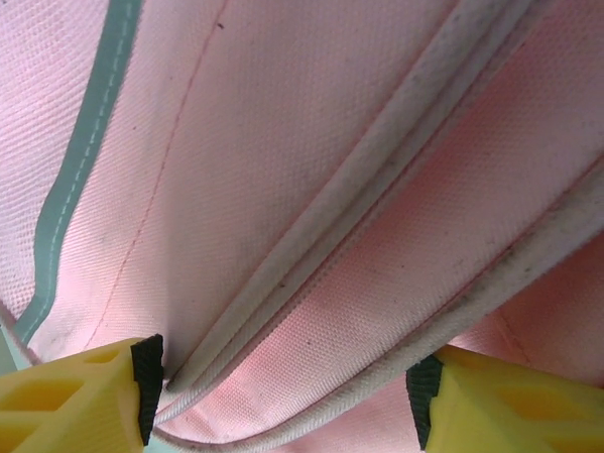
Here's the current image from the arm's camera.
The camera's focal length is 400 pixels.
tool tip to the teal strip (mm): 89
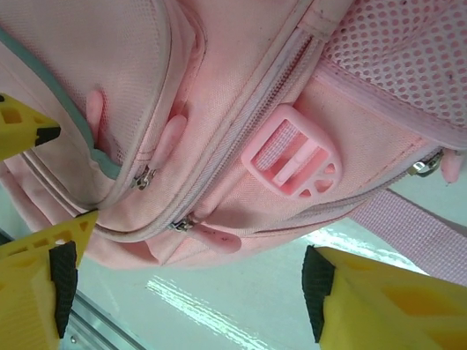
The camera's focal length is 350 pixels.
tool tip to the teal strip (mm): 103
